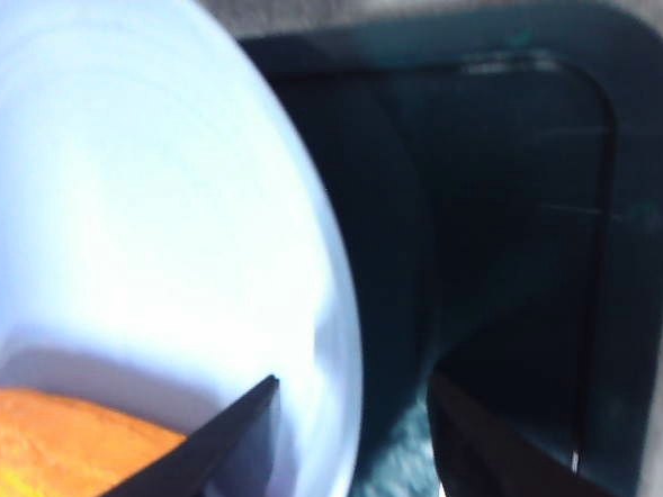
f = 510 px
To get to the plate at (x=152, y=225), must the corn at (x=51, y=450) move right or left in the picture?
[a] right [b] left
a
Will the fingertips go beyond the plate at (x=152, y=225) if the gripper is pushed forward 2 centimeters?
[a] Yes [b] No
b
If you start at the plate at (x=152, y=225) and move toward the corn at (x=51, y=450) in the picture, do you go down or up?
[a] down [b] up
a
